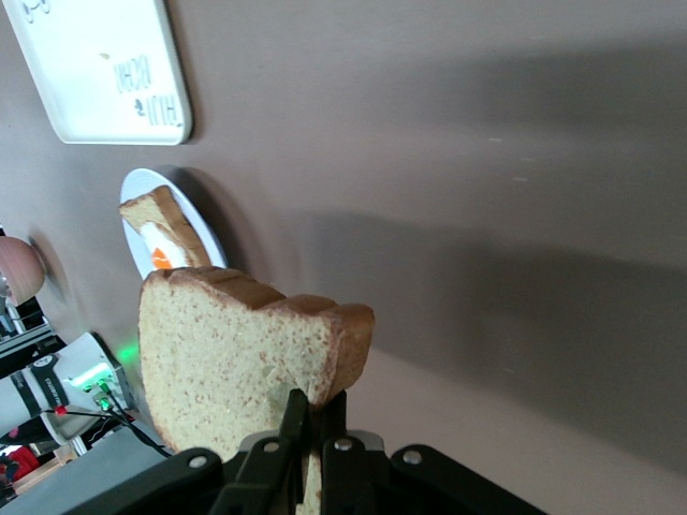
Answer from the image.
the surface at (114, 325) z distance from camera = 35.0 inches
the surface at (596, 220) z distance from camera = 7.9 inches
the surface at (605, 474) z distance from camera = 9.9 inches
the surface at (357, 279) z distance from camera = 12.9 inches
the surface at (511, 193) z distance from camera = 8.8 inches
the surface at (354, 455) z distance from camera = 4.4 inches
